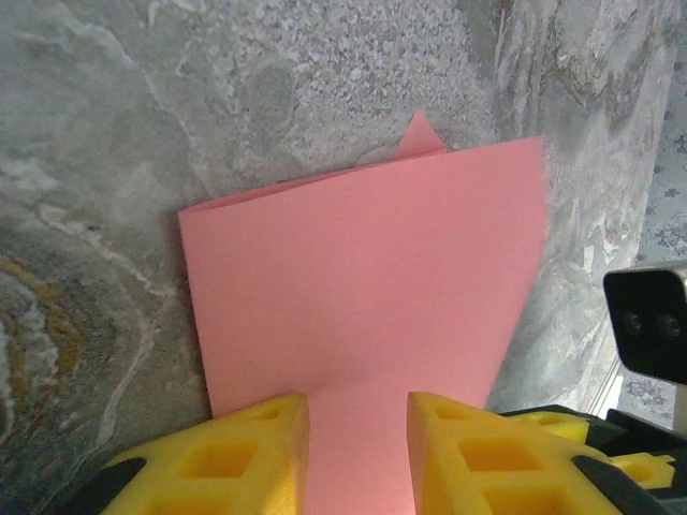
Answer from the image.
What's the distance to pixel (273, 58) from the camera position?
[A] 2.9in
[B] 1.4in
[A] 2.9in

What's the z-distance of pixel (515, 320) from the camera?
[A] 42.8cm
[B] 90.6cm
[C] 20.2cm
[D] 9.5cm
[C] 20.2cm

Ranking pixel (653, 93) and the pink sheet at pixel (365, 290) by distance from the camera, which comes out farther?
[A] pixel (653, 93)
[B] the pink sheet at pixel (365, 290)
[A] pixel (653, 93)

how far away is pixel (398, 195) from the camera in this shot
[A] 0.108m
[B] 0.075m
[A] 0.108m

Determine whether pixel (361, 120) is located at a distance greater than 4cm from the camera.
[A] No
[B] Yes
[B] Yes

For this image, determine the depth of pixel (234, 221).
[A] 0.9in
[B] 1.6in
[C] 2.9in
[C] 2.9in

